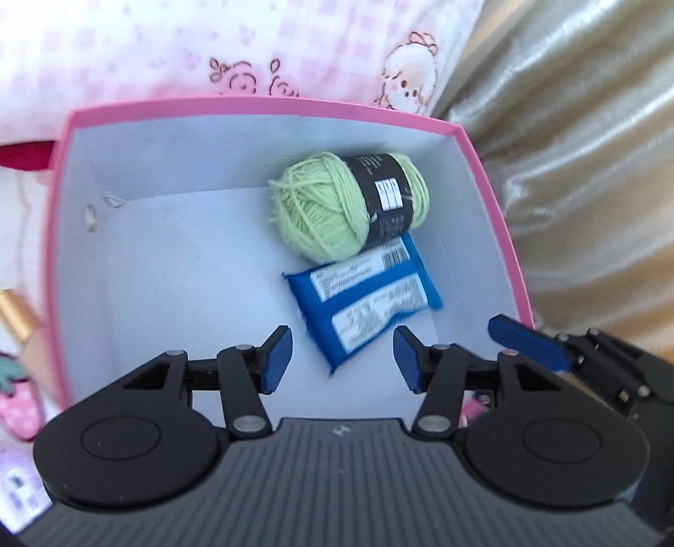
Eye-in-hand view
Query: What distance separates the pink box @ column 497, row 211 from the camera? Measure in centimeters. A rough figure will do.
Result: approximately 22 centimeters
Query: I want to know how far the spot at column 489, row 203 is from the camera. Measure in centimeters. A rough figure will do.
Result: approximately 22 centimeters
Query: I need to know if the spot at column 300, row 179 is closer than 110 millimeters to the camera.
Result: nope
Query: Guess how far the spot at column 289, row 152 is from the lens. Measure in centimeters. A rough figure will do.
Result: approximately 21 centimeters
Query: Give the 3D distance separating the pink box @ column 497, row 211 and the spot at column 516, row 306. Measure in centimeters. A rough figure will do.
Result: approximately 8 centimeters
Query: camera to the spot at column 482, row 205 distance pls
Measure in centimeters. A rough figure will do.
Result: approximately 23 centimeters
